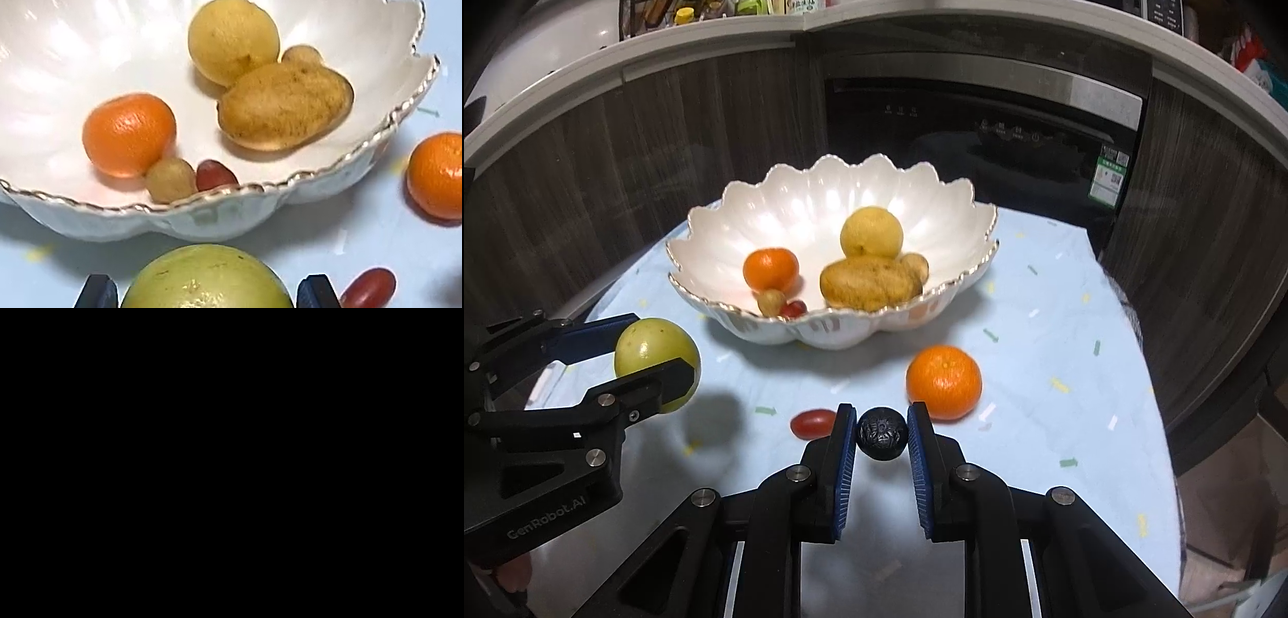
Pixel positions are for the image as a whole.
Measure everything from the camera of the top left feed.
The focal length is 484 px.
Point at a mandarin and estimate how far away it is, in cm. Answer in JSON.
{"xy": [129, 134], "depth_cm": 22.3}
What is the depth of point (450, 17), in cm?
35.0
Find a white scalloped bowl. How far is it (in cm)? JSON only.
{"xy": [24, 68], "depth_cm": 29.5}
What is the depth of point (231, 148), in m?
0.260
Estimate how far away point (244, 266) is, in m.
0.114
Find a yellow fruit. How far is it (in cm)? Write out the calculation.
Pixel: (233, 41)
Endpoints: (191, 60), (270, 16)
Apparent size = sqrt((270 - 191)^2 + (60 - 16)^2) = 90 px
Physical size: about 5.2 cm
Distance from the camera = focal length * physical size / apparent size = 484 * 5.2 / 90 = 28.0 cm
